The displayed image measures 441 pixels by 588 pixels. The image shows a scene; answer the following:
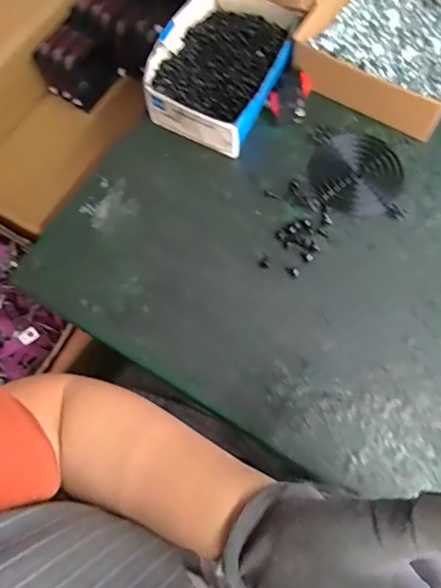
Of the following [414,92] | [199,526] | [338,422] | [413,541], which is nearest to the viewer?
[413,541]

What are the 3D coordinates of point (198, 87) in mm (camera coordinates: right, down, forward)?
(-23, -210, 468)

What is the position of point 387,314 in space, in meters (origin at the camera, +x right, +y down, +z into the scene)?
(0.147, 0.018, 0.412)

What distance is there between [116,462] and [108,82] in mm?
648

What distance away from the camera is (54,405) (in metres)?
0.344

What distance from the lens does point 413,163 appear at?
45.4 centimetres

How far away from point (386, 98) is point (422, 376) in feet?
0.877

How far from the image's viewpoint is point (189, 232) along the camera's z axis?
17.87 inches

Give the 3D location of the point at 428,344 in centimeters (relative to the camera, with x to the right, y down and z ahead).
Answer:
(18.0, 4.4, 40.4)

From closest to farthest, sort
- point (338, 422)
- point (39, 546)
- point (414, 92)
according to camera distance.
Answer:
point (39, 546)
point (338, 422)
point (414, 92)

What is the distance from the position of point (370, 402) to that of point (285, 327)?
9.3 centimetres

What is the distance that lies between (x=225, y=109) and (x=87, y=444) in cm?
33.4

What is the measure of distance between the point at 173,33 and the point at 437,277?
1.193ft

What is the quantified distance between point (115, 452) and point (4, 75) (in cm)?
62.7

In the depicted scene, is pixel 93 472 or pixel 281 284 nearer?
pixel 93 472

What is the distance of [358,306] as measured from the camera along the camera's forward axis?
1.362 feet

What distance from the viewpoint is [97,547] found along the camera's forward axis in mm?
265

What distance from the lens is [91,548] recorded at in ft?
0.859

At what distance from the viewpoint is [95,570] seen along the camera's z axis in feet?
0.833

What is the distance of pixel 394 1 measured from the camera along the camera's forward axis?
1.623 ft

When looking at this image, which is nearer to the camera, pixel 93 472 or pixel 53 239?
pixel 93 472

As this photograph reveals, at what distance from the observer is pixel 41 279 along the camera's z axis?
1.442ft

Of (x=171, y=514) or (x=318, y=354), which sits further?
(x=318, y=354)
